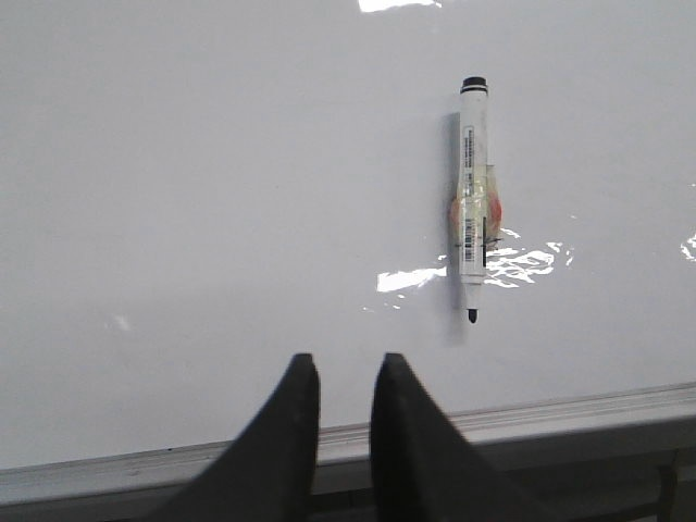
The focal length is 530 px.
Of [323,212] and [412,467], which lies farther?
[323,212]

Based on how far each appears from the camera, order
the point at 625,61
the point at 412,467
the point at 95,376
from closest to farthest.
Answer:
the point at 412,467 < the point at 95,376 < the point at 625,61

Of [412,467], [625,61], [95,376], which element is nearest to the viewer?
[412,467]

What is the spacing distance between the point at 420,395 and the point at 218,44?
0.286m

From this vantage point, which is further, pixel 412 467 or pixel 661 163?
pixel 661 163

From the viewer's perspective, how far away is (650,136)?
12.83 inches

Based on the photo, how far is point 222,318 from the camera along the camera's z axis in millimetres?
312

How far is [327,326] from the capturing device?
31.3 cm

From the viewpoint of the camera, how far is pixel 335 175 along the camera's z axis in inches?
12.60

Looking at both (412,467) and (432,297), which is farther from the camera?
(432,297)

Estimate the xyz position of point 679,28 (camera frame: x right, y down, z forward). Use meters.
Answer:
(0.202, -0.129, 0.331)

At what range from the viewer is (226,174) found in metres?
0.319

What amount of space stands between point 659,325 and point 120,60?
0.355m

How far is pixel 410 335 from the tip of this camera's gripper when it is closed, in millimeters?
202

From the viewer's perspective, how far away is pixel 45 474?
301mm

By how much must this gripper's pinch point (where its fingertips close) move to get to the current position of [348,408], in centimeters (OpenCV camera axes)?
(0.0, 6.5, 19.4)

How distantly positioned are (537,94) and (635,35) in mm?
71

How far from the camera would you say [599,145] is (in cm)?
32.5

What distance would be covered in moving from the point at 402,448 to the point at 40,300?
0.967 feet

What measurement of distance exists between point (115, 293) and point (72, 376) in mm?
52

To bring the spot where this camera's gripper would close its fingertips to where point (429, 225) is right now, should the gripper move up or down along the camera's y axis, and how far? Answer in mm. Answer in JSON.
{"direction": "up", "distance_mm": 41}

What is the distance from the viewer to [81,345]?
0.309m

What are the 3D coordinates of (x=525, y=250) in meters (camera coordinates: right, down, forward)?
(0.105, 0.007, 0.319)

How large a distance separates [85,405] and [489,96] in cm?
29.6

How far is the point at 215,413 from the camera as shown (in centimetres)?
30.8

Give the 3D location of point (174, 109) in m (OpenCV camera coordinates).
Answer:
(-0.104, -0.077, 0.321)

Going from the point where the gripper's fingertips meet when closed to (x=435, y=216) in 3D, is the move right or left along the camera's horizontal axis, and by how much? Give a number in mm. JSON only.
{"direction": "right", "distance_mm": 52}
